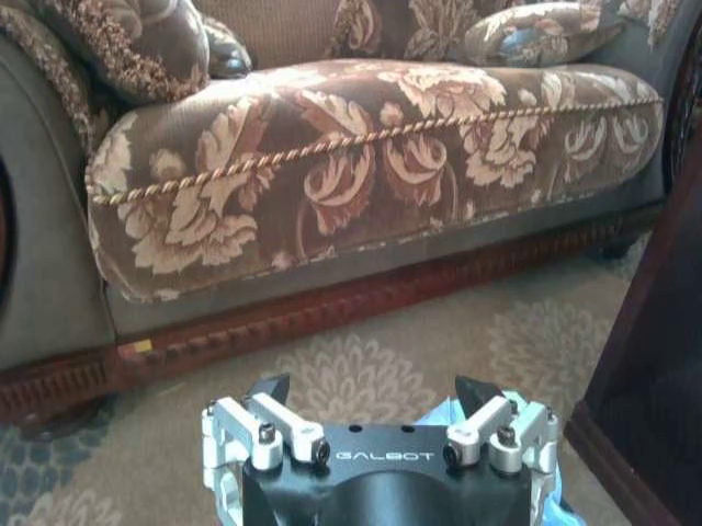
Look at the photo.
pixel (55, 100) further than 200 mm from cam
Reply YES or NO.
YES

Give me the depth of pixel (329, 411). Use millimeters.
I'd estimate 781 mm.

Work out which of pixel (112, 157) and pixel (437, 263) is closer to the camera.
Pixel (112, 157) is closer to the camera.

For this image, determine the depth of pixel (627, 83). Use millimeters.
It's roughly 883 mm from the lens.

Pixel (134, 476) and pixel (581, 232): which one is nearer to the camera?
Pixel (134, 476).

